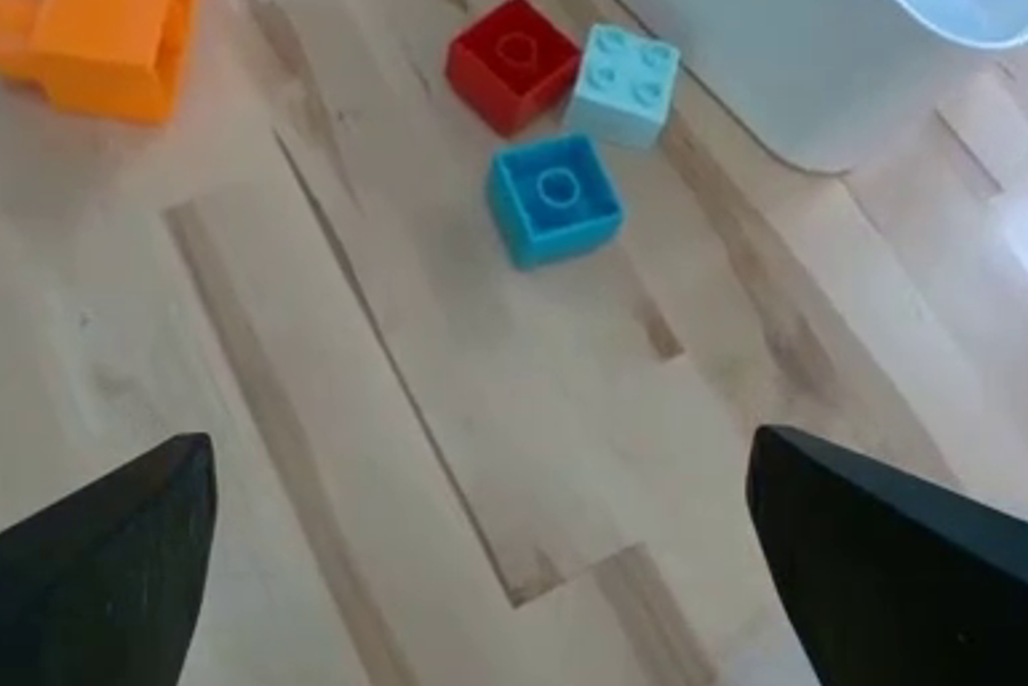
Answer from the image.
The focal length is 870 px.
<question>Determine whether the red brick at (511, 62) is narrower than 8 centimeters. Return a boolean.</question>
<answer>True</answer>
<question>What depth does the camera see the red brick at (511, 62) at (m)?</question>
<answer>I'd estimate 0.289 meters.</answer>
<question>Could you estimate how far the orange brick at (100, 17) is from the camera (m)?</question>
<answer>I'd estimate 0.260 meters.</answer>
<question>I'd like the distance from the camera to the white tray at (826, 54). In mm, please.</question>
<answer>I'd estimate 261 millimeters.</answer>
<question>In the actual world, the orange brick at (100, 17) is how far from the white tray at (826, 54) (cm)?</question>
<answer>approx 21.9 centimeters</answer>
